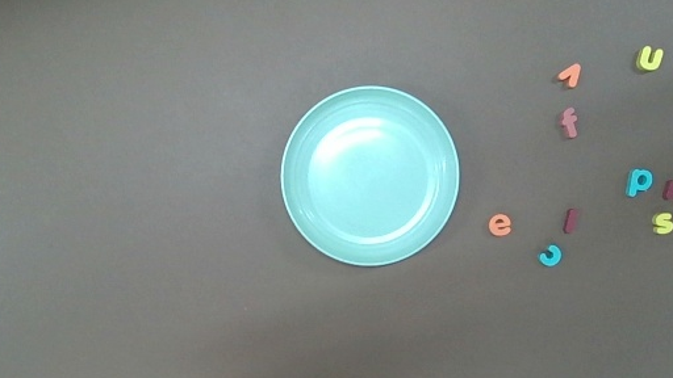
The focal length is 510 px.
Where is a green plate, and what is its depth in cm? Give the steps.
Position in the image: (371, 167)
Edges: (370, 87), (370, 265)
Apparent size = 265 - 87 = 178 px
Physical size: about 19.8 cm
Distance = focal length * physical size / apparent size = 510 * 19.8 / 178 = 56.7 cm
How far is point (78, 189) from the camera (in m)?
0.591
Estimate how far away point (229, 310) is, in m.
0.609
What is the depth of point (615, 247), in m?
0.598
